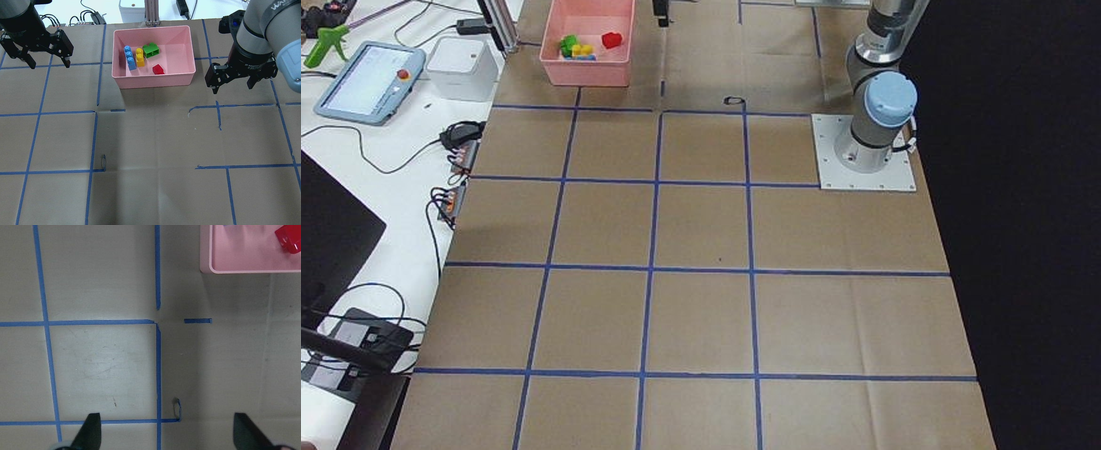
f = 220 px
The end effector reaches the red block at (287, 238) with its fingertips after moving 25.1 centimetres to the right, 22.2 centimetres up and 29.2 centimetres forward.
